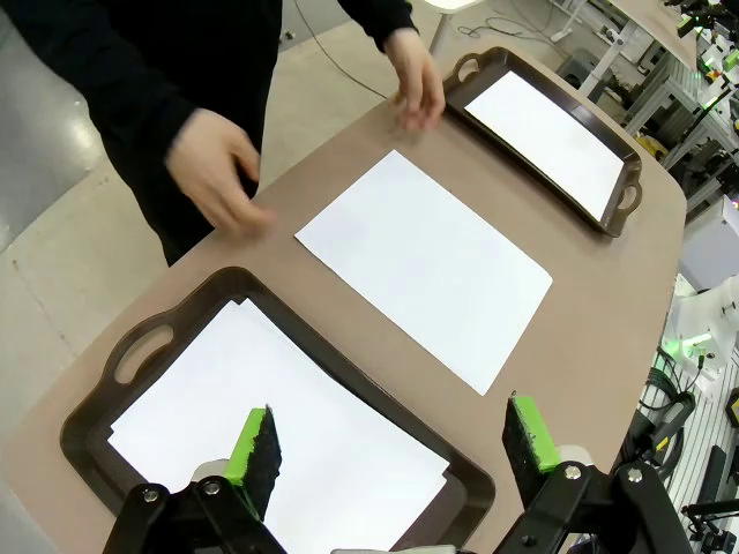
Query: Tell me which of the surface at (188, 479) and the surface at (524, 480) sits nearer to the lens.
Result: The surface at (524, 480)
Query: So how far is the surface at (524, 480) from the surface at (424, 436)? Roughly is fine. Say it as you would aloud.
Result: Thirty-three centimetres
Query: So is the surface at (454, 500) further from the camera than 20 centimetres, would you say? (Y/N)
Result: Y
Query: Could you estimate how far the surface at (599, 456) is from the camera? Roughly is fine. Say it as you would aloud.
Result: Forty-six centimetres
